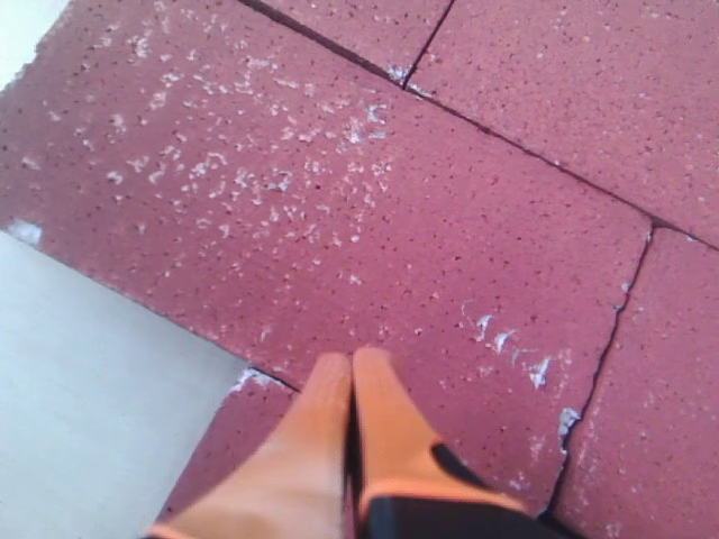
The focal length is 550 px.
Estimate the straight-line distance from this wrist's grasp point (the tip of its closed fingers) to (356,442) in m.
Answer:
0.021

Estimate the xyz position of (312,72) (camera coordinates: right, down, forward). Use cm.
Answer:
(-1.8, -6.7, 21.4)

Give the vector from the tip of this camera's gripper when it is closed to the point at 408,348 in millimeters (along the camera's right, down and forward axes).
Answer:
(18, 3, 71)

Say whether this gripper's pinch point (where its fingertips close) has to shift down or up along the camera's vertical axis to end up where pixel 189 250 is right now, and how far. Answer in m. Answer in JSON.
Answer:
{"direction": "up", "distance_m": 0.030}

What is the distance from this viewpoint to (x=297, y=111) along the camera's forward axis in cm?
21.0

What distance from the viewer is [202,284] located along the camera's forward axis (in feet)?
0.626

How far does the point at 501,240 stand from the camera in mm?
203

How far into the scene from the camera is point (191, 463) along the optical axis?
17.9cm

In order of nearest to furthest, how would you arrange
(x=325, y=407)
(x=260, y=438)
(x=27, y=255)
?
1. (x=325, y=407)
2. (x=260, y=438)
3. (x=27, y=255)

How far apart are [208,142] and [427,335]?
106 mm

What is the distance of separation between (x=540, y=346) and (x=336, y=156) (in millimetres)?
100

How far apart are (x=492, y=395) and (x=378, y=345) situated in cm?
4.2

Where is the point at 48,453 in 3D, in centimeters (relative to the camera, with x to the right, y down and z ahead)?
(-12.2, 8.1, 21.9)

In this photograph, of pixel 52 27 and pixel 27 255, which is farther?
pixel 27 255

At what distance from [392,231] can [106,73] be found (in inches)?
4.77

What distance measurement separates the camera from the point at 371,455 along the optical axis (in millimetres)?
78

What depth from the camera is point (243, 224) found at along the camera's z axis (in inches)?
7.77

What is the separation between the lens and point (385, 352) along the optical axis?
19.0 centimetres

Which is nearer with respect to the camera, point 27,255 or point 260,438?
point 260,438

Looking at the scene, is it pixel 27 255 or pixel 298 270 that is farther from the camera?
pixel 27 255

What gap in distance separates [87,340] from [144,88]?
0.105m

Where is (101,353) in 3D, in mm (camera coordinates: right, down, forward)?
(-106, 44, 229)

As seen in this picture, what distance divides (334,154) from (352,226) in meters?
0.029

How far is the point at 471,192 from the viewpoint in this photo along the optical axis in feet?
0.680

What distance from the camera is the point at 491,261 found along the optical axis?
0.202m

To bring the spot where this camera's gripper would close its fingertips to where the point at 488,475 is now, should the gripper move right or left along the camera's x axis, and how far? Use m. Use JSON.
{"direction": "right", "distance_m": 0.043}

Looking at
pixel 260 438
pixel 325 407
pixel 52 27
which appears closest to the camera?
pixel 325 407
